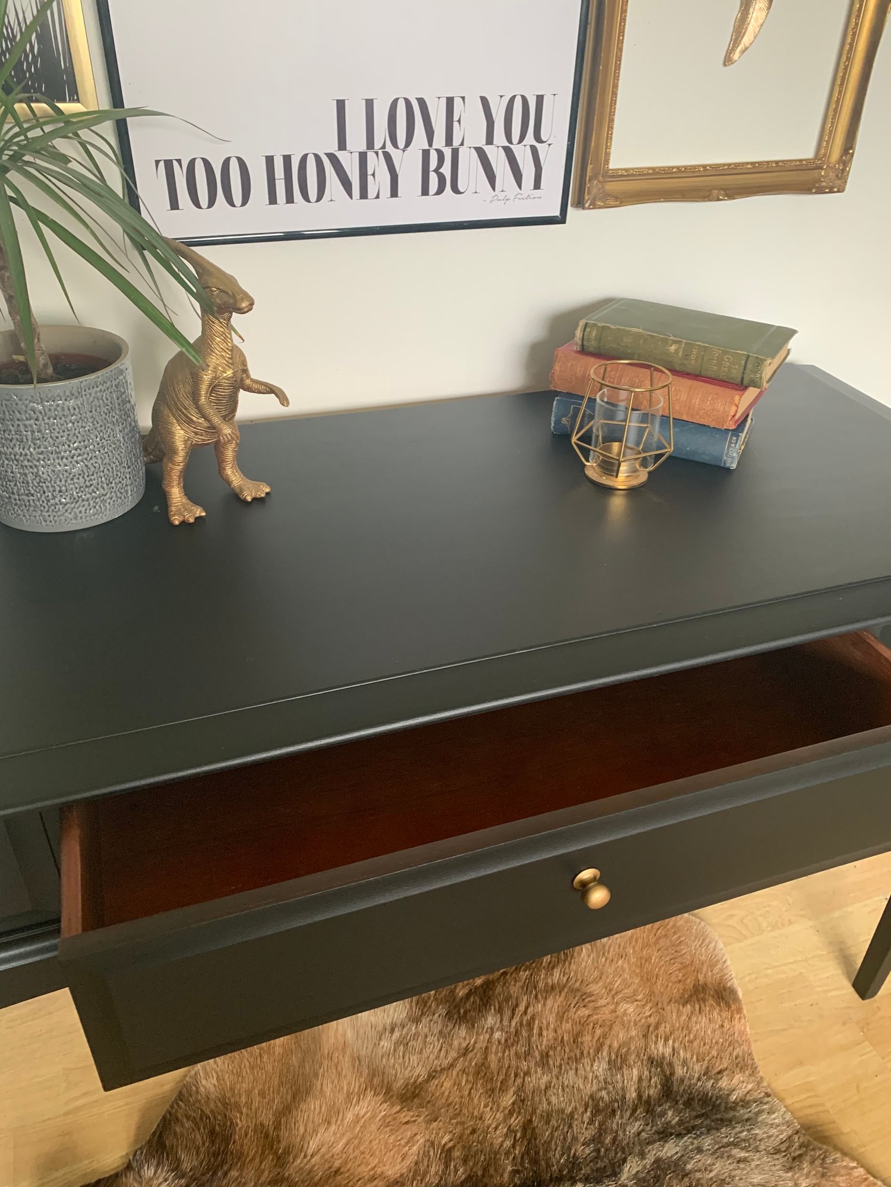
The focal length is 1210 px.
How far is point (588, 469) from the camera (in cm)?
108.2
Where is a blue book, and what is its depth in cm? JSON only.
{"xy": [684, 434], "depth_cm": 109.1}
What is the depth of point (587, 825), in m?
0.837
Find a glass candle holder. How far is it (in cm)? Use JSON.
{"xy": [623, 424], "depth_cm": 106.7}
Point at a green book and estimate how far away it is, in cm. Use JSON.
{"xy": [684, 339], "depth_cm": 107.6}
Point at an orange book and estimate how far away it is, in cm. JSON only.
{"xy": [683, 389], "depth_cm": 106.8}
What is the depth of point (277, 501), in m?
1.026
